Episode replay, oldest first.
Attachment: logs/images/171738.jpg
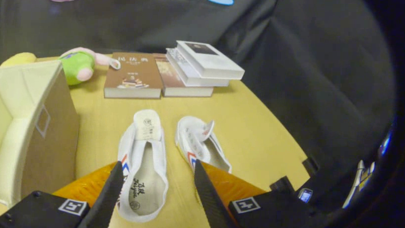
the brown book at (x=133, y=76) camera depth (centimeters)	46
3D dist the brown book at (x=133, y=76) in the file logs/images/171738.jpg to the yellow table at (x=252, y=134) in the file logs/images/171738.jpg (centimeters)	42
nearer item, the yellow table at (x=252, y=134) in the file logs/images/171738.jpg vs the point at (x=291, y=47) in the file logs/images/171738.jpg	yellow table at (x=252, y=134) in the file logs/images/171738.jpg
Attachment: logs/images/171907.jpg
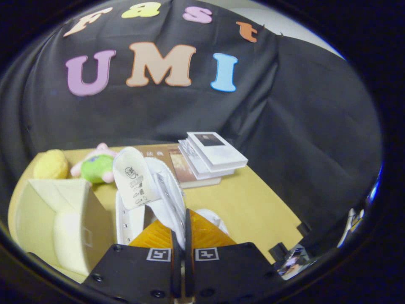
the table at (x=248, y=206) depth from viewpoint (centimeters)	45
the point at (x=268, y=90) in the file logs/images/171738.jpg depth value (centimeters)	109
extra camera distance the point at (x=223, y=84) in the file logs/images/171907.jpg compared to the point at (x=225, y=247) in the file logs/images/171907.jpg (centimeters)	74
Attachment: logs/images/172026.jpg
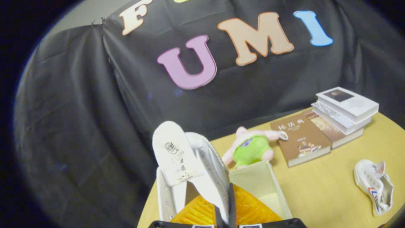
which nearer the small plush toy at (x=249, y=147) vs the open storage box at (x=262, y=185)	open storage box
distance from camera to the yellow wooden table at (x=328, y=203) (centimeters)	18
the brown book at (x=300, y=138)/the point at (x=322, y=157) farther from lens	brown book at (x=300, y=138)
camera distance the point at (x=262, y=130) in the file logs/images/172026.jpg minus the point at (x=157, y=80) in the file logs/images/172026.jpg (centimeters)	-21
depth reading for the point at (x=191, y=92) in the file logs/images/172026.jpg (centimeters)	85
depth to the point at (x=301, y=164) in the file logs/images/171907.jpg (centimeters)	77
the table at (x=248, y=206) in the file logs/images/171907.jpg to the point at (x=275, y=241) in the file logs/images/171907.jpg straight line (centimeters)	19
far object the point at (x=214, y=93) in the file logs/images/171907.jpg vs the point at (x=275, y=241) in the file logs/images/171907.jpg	point at (x=214, y=93) in the file logs/images/171907.jpg
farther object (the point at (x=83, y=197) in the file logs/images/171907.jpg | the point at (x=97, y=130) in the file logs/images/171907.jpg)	point at (x=97, y=130) in the file logs/images/171907.jpg
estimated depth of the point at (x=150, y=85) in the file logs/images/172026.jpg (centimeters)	87
